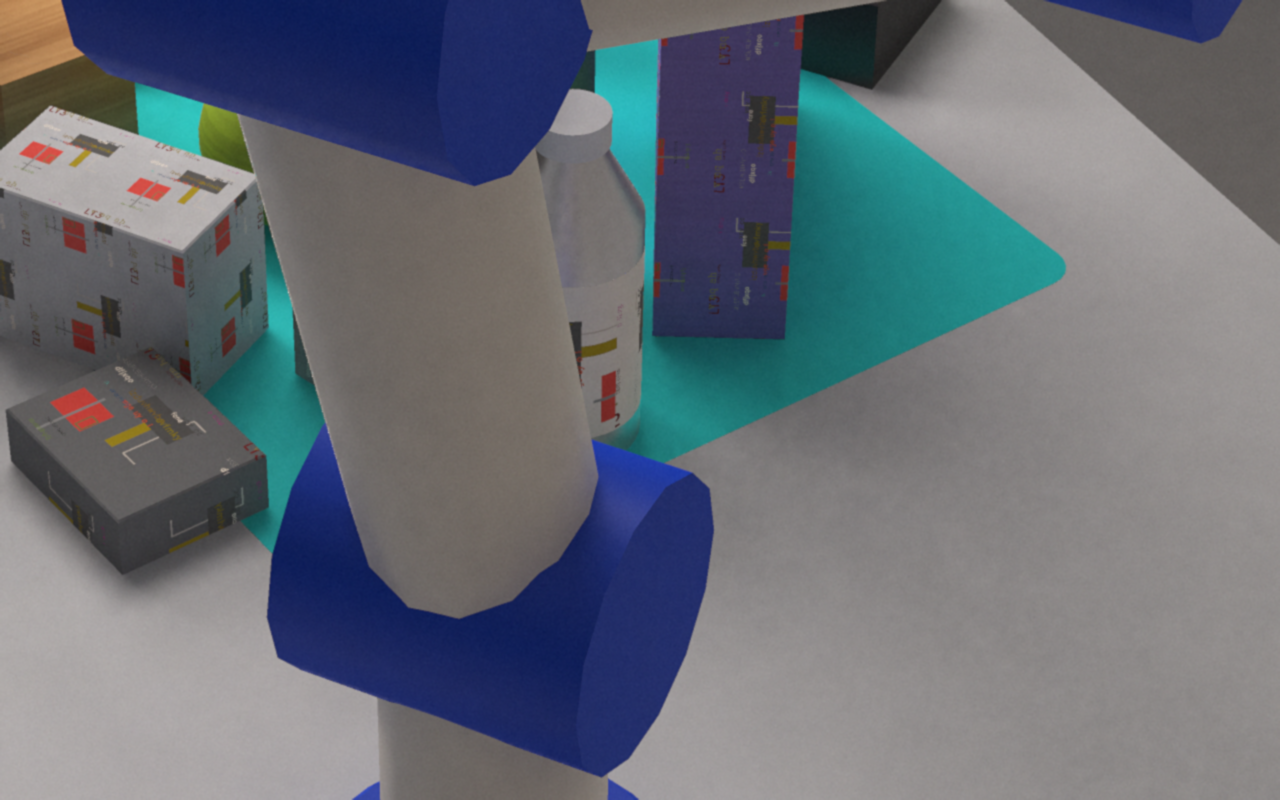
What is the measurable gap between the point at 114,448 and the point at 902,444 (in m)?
0.31

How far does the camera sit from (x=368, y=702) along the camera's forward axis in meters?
1.42

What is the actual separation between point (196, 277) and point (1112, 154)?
0.43 metres

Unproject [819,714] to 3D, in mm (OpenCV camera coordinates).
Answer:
(66, 116, 1423)

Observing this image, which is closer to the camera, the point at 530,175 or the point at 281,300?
the point at 530,175

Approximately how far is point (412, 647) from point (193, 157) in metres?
0.42

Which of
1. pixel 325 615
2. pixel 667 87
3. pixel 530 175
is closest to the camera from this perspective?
pixel 530 175

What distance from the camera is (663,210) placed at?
61.07 inches

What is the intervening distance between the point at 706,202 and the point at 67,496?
280 millimetres

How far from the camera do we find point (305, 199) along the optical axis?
1.01 m

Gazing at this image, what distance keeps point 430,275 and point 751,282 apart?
0.55 m

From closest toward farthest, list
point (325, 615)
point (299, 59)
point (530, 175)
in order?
1. point (299, 59)
2. point (530, 175)
3. point (325, 615)

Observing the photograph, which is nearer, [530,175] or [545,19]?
[545,19]

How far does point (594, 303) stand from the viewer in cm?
147.6

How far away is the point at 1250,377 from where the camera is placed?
5.188ft

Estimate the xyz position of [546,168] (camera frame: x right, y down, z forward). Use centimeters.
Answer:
(-3.5, -8.7, 145.6)

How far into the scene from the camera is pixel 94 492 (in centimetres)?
146.8

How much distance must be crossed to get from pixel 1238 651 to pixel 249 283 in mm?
423

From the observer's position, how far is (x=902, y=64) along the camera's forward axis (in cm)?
175.0

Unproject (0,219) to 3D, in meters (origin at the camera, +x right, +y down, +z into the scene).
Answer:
(-0.255, -0.072, 1.541)

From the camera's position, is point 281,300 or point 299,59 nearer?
point 299,59

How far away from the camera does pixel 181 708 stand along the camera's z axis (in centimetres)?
141.8

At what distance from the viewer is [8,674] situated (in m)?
1.43
